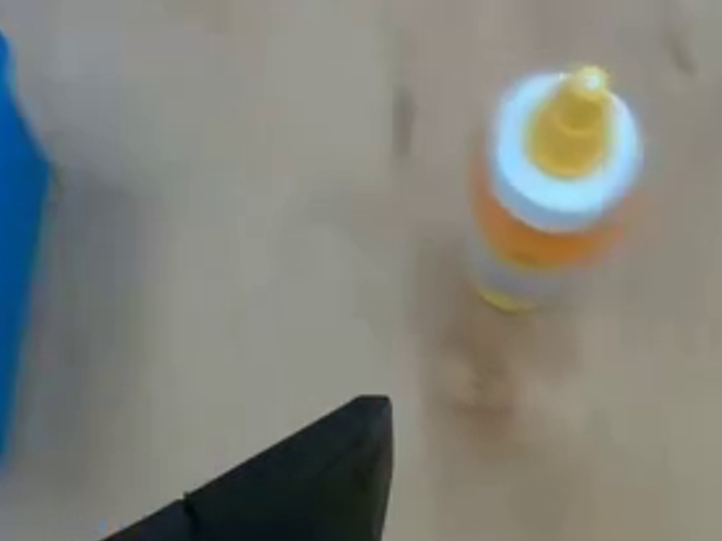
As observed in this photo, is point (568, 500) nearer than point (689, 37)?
Yes

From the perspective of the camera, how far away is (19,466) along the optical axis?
24.2 cm

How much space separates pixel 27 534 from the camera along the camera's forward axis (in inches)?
9.38

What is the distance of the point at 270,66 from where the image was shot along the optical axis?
0.852ft

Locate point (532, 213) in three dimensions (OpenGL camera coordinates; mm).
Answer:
(31, 11, -152)

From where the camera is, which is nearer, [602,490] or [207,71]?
[602,490]

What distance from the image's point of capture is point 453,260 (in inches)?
9.60

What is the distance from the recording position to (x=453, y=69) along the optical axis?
0.255 m

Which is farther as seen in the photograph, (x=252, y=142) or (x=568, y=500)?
(x=252, y=142)

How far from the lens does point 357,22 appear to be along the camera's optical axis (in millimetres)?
261

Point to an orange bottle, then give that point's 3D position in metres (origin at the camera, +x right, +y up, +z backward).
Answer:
(558, 179), at (0.035, 0.016, -0.148)

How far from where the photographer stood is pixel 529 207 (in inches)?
5.95

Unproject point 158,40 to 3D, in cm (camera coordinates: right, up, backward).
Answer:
(-5.7, 6.7, -26.4)

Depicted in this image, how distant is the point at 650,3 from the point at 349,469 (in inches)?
8.54

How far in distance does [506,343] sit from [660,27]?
0.365ft

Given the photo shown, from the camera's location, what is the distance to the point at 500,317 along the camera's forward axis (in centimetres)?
23.9

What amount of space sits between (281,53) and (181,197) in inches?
2.03

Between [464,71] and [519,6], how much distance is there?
0.092 feet
